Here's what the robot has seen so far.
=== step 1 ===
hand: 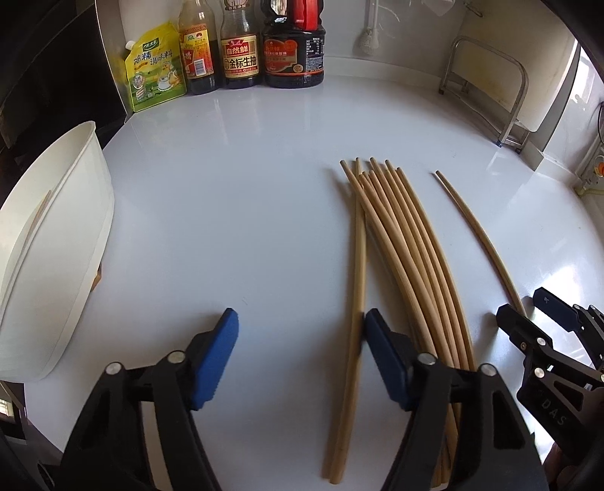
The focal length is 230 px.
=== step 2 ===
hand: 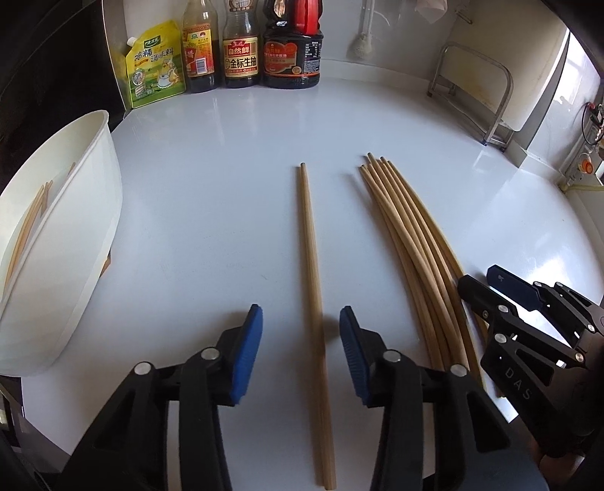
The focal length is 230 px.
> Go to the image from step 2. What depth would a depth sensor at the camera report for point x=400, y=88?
About 38.7 cm.
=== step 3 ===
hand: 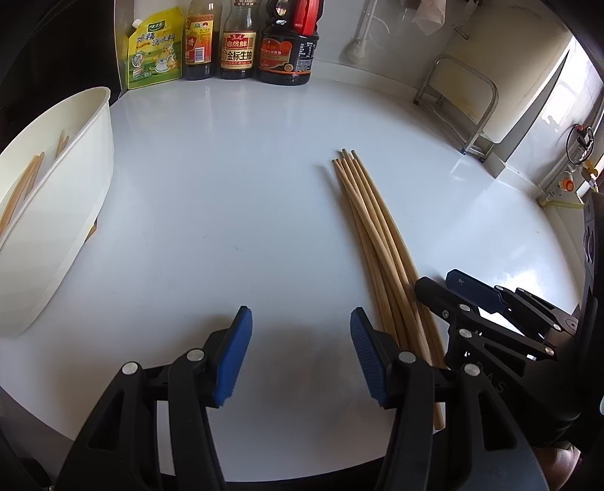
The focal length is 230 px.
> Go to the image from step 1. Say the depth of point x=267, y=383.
About 10.6 cm.
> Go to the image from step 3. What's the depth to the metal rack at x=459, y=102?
About 31.4 cm.
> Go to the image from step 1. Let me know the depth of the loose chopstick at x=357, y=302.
About 12.7 cm.
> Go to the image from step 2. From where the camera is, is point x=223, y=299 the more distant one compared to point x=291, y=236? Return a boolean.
False
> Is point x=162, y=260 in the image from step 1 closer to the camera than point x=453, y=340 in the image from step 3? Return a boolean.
False
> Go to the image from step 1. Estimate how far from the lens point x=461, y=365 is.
About 10.2 cm.
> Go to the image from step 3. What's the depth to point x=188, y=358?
About 7.3 cm.
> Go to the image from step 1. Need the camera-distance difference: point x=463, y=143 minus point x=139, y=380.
About 17.8 cm.
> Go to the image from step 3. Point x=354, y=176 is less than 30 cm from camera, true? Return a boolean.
True
